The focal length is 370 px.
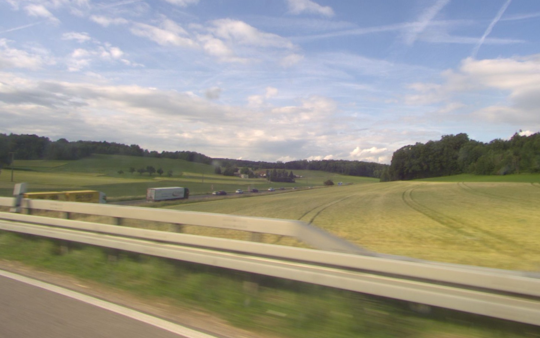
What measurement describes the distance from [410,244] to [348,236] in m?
5.85

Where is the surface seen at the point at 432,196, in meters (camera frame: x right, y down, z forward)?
(34.84, 5.72, 75.64)

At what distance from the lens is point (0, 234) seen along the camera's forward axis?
797cm

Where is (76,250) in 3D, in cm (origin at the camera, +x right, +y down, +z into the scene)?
(-320, 130, 644)

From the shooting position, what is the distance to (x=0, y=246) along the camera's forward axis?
7075 millimetres

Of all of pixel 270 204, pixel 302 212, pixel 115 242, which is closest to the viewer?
pixel 115 242

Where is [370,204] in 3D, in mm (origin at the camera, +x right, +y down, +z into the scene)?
(18139, 6015, 64757)

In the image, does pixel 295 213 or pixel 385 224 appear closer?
pixel 385 224

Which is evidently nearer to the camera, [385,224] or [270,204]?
[385,224]

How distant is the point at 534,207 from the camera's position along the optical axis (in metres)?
44.4

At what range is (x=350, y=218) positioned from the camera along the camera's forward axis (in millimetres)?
42962

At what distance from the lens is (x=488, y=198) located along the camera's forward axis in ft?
205

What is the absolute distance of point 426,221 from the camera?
35.8 metres

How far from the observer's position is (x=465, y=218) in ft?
119

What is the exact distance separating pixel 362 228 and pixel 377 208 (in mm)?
21965

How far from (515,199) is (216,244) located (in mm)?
54060

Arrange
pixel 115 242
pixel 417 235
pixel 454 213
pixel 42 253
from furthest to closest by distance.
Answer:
pixel 454 213, pixel 417 235, pixel 42 253, pixel 115 242

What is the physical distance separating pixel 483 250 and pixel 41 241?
22054 millimetres

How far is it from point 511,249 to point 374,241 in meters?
8.84

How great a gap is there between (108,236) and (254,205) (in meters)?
72.5

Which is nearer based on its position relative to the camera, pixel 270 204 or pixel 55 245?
pixel 55 245

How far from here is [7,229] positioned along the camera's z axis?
23.3 feet

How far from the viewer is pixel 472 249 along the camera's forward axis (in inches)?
835
